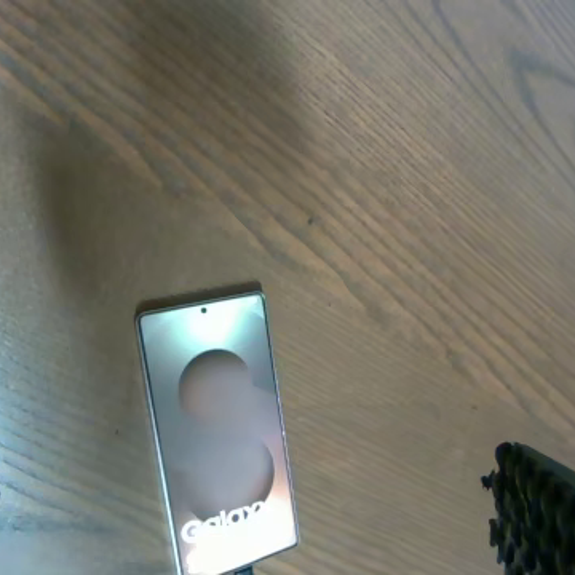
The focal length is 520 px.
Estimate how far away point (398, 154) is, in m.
0.369
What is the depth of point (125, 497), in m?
0.289
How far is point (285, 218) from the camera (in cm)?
33.0
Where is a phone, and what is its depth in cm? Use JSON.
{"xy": [206, 348], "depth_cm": 29.8}
